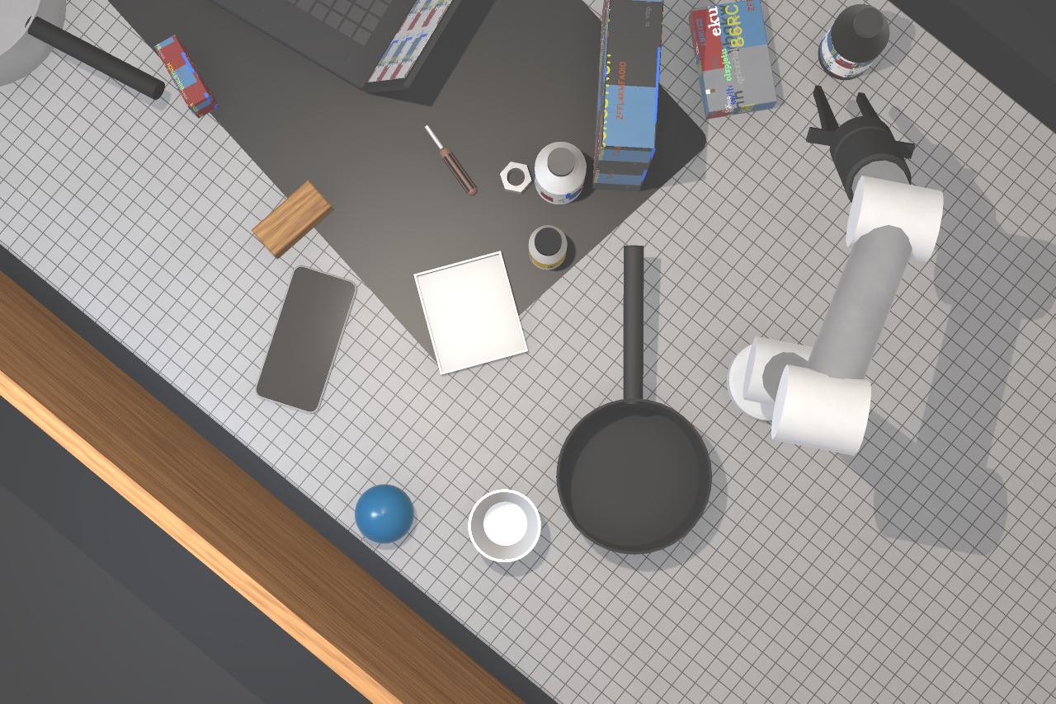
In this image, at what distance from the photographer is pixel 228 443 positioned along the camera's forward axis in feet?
9.291

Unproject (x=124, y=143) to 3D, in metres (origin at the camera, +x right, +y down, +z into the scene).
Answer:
(-0.465, -0.241, 2.160)

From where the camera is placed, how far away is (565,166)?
79.62 inches

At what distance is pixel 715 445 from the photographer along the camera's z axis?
2137 mm

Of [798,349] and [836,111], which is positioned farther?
[836,111]

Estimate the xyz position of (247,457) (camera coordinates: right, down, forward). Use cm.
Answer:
(-42.3, 16.0, 283.1)

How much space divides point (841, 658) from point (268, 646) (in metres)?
1.021

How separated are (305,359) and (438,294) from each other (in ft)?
0.553

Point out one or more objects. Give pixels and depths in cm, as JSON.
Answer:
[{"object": "box", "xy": [627, 93], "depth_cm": 187.2}]

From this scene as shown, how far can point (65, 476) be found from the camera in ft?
9.282

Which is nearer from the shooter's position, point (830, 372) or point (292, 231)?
point (830, 372)

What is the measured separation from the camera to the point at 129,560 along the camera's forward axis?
282.1 cm

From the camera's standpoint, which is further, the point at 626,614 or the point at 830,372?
the point at 626,614

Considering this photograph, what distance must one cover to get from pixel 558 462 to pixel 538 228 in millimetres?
262

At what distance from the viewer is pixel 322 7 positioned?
2155mm

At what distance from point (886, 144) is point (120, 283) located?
0.889 m

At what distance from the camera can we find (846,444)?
1.654 metres

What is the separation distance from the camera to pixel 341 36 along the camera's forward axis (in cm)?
215.4
